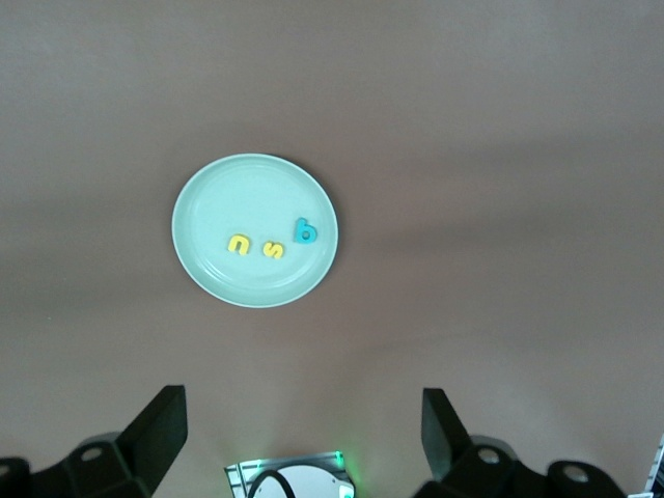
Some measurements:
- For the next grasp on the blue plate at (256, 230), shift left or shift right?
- The blue plate at (256, 230)? left.
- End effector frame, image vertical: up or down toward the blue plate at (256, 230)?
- Shift up, then it points at the blue plate at (256, 230).
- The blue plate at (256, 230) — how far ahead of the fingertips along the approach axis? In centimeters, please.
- Roughly 35.0 centimetres.
